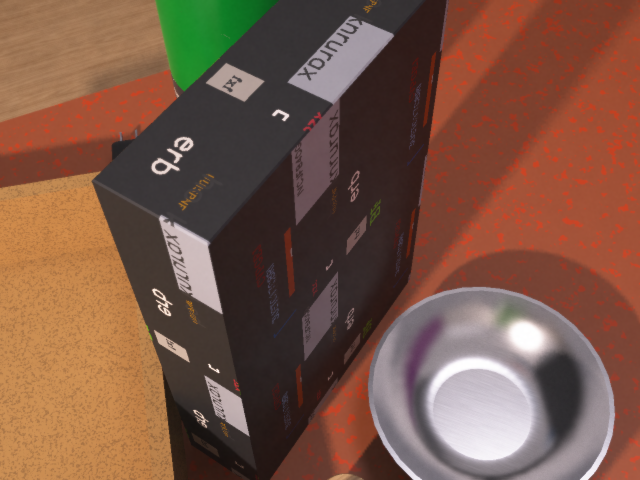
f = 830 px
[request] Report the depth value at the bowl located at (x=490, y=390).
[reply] Maybe 22.0 inches.
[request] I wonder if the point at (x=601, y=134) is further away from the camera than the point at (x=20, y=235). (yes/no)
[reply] yes
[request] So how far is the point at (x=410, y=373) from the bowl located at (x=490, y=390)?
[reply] ~2.2 inches
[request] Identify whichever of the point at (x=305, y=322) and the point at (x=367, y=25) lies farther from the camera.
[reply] I think the point at (x=305, y=322).
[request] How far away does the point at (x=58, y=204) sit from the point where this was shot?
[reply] Estimated at 22.9 inches.
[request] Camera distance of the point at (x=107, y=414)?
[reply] Close to 21.8 inches.
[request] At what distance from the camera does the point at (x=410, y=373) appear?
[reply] 22.0 inches, roughly.
